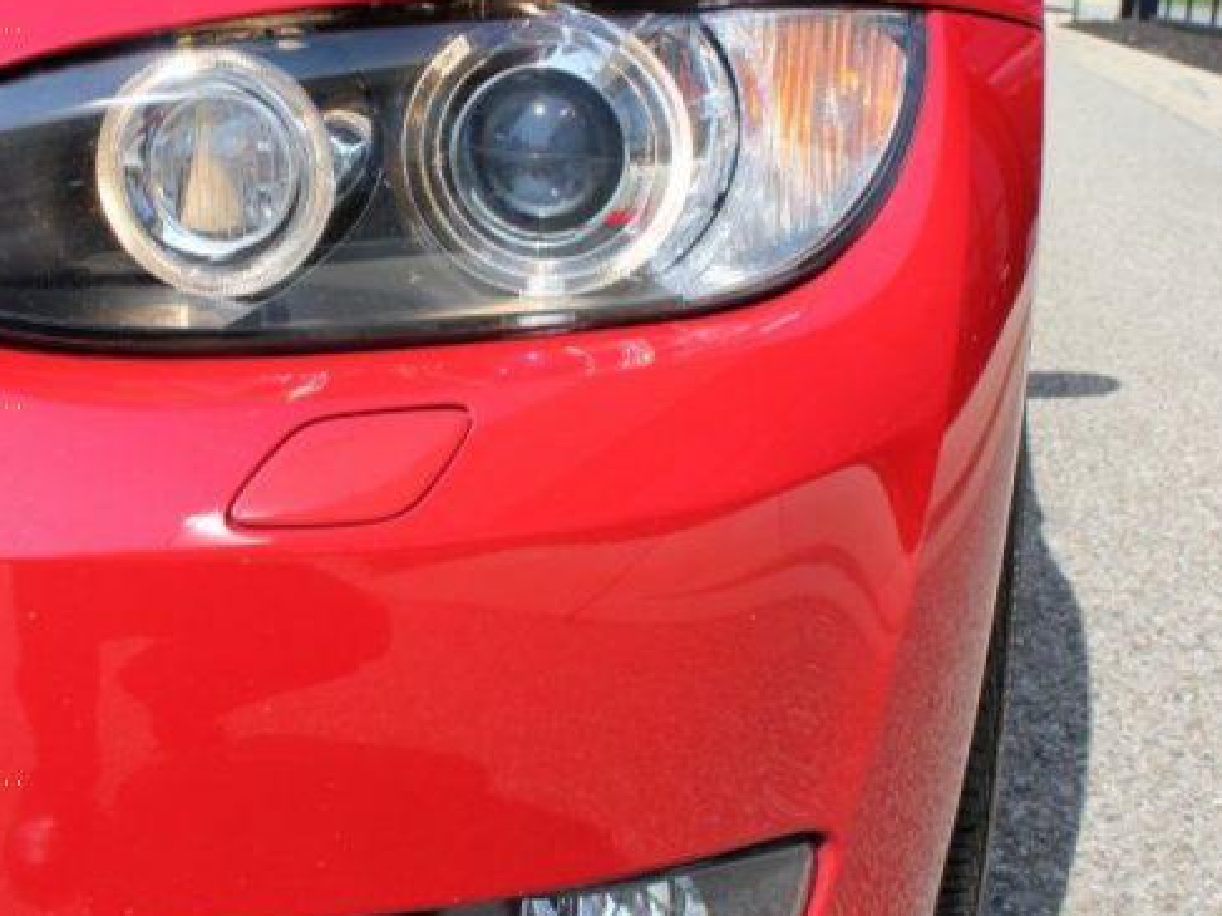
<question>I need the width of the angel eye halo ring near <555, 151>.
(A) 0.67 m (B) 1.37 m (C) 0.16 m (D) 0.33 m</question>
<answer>(C) 0.16 m</answer>
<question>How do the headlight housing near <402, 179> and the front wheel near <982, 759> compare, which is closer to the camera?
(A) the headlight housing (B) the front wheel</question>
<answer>(A) the headlight housing</answer>
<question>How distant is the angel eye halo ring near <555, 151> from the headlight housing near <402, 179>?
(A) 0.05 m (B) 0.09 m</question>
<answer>(B) 0.09 m</answer>
